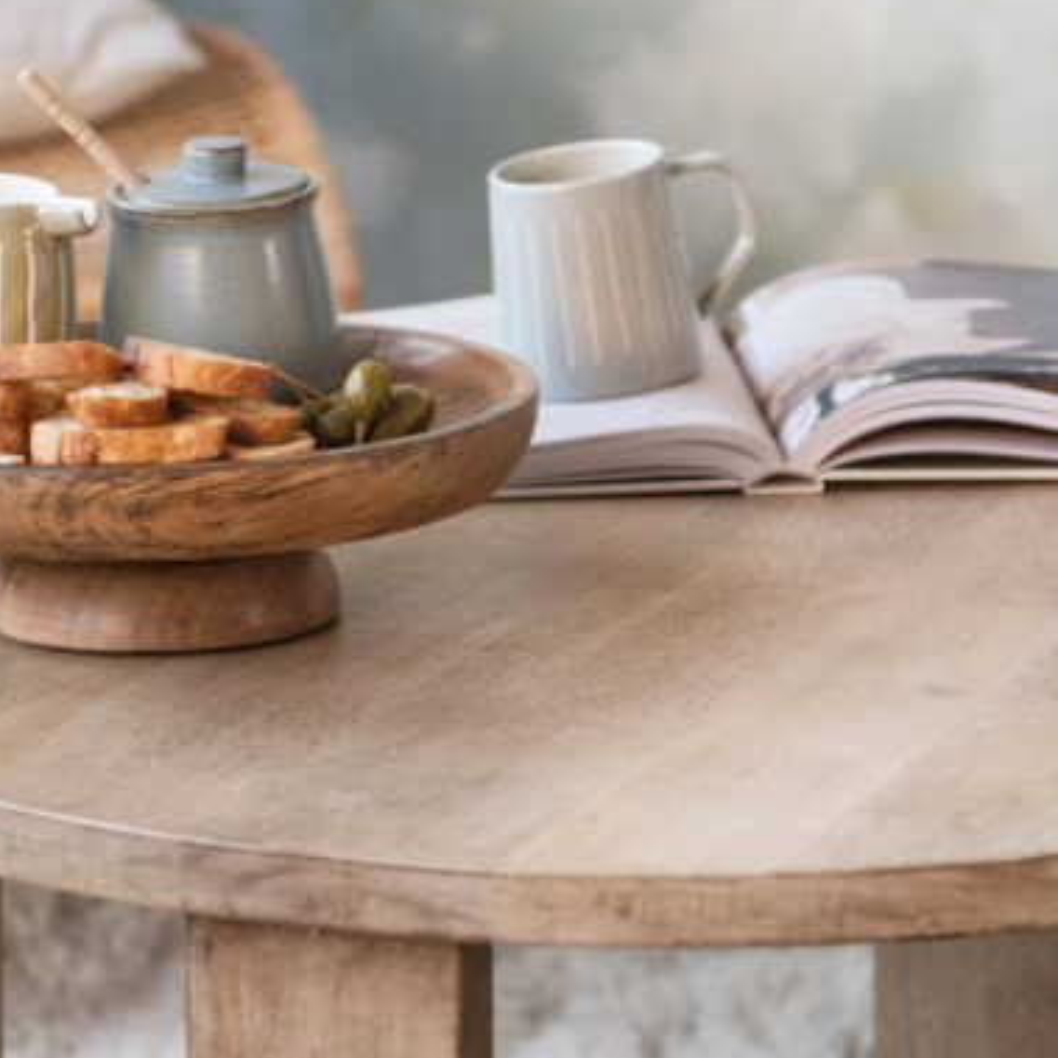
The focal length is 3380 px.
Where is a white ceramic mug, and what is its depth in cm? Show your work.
Location: (604, 266)
Endpoints: (587, 143), (621, 392)
Span in the image = √((621 - 587)² + (392 - 143)²) = 251 px
Actual span ≈ 11.4 cm
Depth = focal length × actual span / span in the image = 3380 × 11.4 / 251 = 153.5 cm
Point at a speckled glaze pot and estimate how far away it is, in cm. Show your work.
Location: (224, 261)
Endpoints: (113, 188), (339, 358)
Span in the image = √((339 - 113)² + (358 - 188)²) = 283 px
Actual span ≈ 11.2 cm
Depth = focal length × actual span / span in the image = 3380 × 11.2 / 283 = 133.8 cm
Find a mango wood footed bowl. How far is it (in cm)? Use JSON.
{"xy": [152, 512], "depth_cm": 120.4}
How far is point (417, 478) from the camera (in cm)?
122.8
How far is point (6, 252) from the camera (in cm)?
133.8
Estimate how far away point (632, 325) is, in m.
1.544
